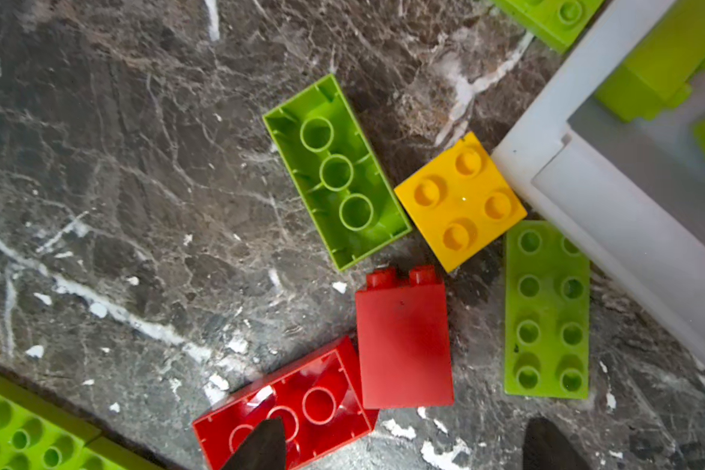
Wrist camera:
**To make space for a caption beside the yellow square, away from the upturned green brick located at (337, 174), should the image be padded on the left or right edge?**
right

**Suppose a pointer is wrongly resting on the upturned green brick located at (337, 174) instead of the studs-up green brick located at (547, 312). To fix it, should it slide right or left in the picture?**
right

**Would pulling the studs-up green brick located at (547, 312) toward the upturned red brick located at (304, 408) mean dragging it to the left in the image?**
yes

**If the yellow square is pushed straight away from the upturned red brick located at (304, 408), which way does the yellow square slide in the image, left or right?**
right

